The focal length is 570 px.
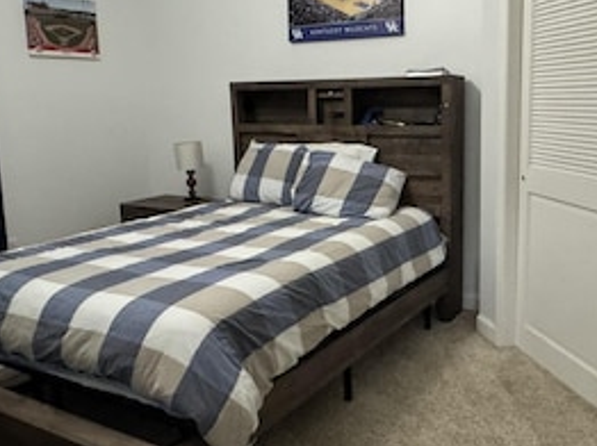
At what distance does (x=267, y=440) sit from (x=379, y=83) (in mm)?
1955

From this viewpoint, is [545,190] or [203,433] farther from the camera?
[545,190]

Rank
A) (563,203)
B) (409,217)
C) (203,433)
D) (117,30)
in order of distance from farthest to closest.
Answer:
(117,30) → (409,217) → (563,203) → (203,433)

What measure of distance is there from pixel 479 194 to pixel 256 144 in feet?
4.61

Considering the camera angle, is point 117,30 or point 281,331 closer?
point 281,331

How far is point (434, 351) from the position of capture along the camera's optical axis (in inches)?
111

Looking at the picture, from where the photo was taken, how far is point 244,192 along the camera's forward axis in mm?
3502

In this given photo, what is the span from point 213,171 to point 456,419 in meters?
2.76

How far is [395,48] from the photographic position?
341 centimetres

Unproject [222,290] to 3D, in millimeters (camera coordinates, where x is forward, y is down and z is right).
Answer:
(1866, 203, -217)

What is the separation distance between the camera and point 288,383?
77.9 inches

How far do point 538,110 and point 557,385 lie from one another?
1.21m

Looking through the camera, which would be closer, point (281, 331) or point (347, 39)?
point (281, 331)

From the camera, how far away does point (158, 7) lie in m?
4.40

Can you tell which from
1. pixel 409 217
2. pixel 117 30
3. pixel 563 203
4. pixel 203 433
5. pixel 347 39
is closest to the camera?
pixel 203 433

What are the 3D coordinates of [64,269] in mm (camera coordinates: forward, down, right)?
(2177, 154, -789)

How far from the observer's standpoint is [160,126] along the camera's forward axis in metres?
4.62

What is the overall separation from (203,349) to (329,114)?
7.10 feet

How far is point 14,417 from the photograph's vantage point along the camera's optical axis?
1.72 metres

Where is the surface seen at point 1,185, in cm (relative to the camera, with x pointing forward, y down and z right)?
(381, -25, -176)

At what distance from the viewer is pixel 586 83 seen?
209 centimetres

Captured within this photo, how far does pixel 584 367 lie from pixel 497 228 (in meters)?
0.76

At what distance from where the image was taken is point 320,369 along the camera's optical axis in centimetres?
212
